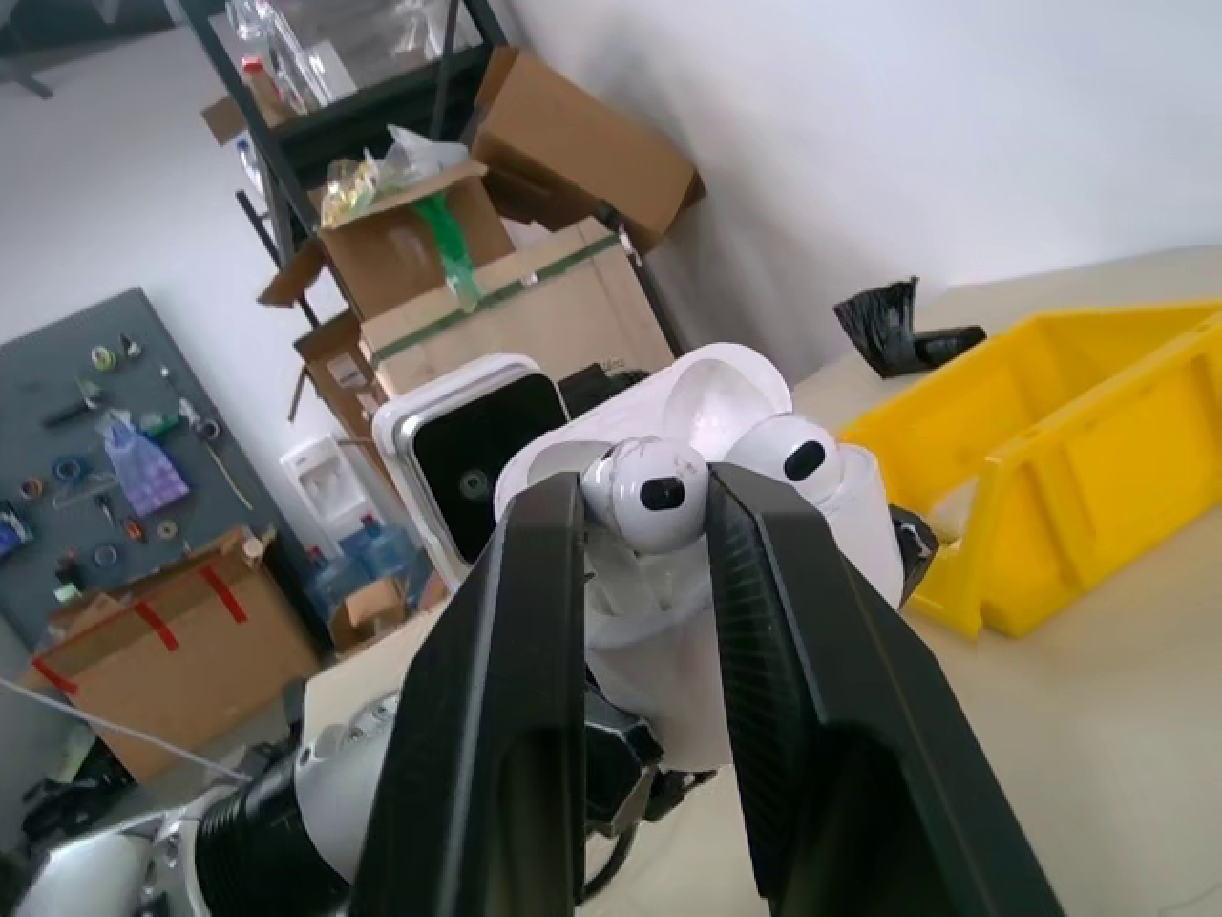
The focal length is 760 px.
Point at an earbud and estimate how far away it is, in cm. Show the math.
Pixel: (646, 488)
Endpoints: (645, 438), (645, 553)
Apparent size = 553 - 438 = 115 px
Real size ≈ 1.5 cm
Depth = focal length * real size / apparent size = 760 * 1.5 / 115 = 9.9 cm
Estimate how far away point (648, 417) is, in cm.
12.6
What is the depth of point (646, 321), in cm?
115.3
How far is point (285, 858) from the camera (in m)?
0.237
